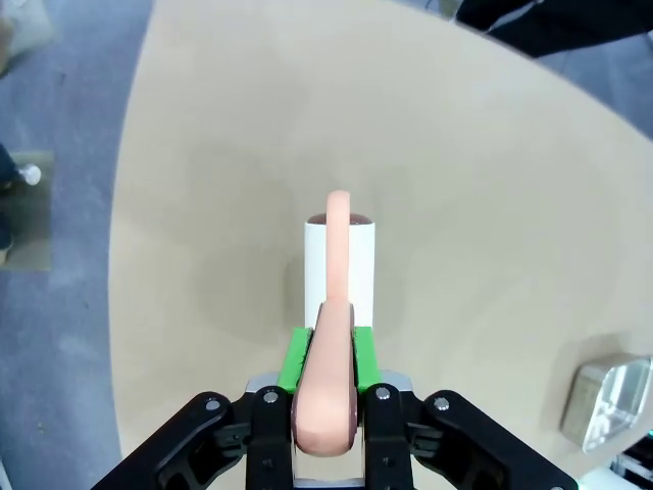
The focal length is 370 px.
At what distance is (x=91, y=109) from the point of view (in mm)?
929

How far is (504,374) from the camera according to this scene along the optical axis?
363mm

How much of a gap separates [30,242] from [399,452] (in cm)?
126.1

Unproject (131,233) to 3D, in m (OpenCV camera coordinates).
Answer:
(-0.148, -0.013, 0.256)

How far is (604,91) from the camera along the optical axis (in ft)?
4.964

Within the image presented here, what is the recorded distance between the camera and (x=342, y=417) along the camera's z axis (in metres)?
0.113

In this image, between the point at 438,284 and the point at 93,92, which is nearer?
the point at 438,284

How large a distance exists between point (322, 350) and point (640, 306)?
61.9 cm

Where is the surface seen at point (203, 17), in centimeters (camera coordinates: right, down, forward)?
(-10.2, -19.4, 25.6)

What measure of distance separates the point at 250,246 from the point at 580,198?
15.61 inches

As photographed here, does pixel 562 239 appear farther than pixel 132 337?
Yes

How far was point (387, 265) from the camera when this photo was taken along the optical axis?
0.313 meters

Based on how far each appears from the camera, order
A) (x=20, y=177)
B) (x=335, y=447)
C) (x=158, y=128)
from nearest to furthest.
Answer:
(x=335, y=447)
(x=158, y=128)
(x=20, y=177)

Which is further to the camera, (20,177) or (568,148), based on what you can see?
(20,177)

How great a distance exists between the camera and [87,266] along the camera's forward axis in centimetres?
97.2

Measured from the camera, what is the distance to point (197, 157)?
0.867ft

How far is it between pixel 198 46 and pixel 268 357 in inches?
10.24

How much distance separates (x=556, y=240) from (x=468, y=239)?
138mm

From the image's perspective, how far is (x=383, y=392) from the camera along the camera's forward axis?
11.8 cm

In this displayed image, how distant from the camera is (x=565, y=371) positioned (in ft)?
1.303

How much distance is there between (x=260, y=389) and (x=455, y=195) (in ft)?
0.891

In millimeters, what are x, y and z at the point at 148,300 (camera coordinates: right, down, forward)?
(-136, 38, 261)

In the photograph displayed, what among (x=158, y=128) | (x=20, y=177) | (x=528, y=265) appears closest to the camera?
(x=158, y=128)
